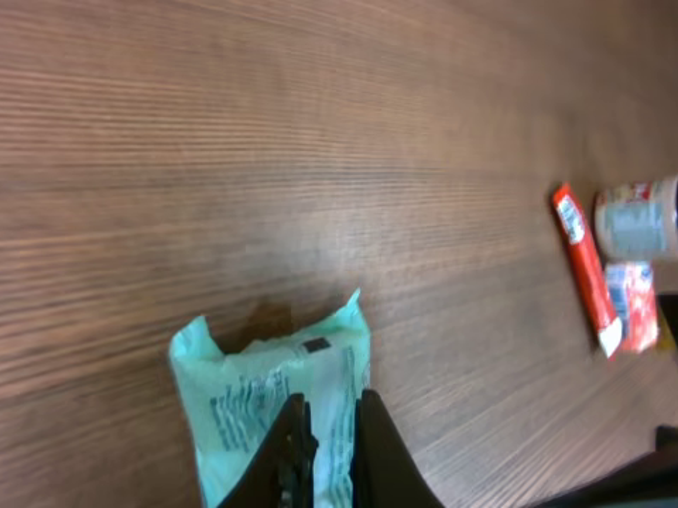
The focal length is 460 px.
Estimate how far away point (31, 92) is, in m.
0.127
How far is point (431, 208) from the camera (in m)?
0.240
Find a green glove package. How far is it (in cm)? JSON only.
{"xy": [238, 387], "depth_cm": 12.6}
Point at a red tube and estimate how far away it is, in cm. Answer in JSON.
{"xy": [569, 212], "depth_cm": 32.8}
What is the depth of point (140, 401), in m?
0.140
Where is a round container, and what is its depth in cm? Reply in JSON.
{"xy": [664, 219], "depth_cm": 34.7}
